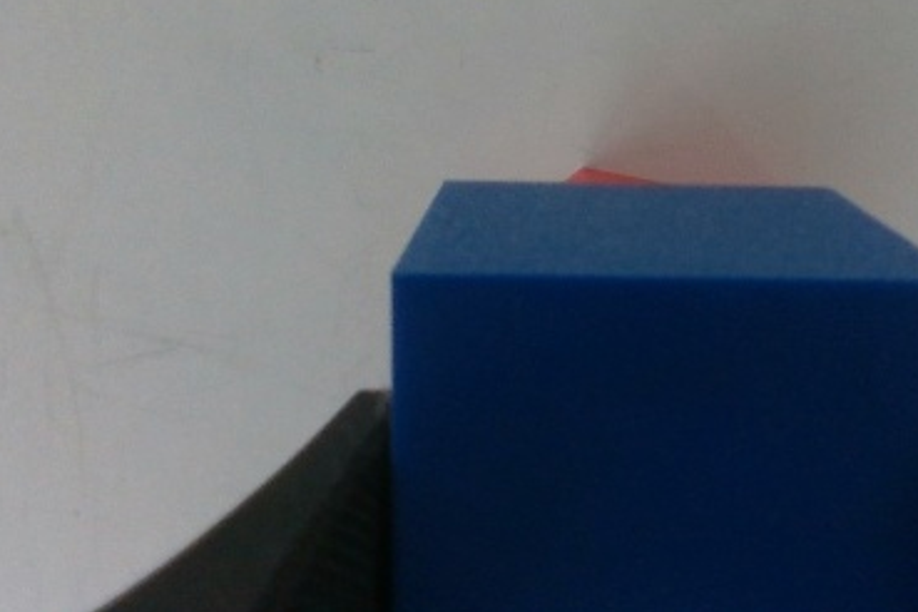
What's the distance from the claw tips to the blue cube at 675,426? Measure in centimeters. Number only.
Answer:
1.8
